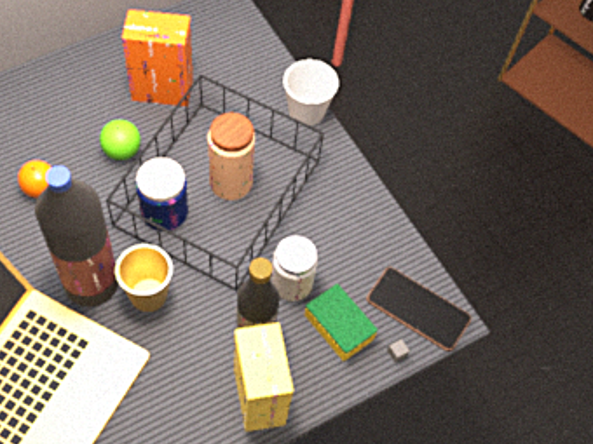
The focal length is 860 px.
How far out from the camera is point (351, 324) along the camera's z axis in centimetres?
130.6

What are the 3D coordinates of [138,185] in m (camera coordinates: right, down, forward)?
(-0.242, -0.056, 1.319)

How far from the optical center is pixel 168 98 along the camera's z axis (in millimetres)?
1512

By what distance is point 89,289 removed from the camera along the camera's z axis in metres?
1.275

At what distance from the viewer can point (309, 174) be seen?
1.472 metres

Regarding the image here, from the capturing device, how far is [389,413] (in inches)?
81.47

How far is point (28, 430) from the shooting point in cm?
121.1

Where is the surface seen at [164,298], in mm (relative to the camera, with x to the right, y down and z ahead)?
(-203, 119, 1319)

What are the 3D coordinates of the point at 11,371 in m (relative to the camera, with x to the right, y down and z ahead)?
(-0.425, 0.223, 1.253)

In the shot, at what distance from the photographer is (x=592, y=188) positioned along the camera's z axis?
7.983 feet

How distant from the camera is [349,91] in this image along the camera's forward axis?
8.330 ft

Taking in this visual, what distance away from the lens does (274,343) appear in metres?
1.154
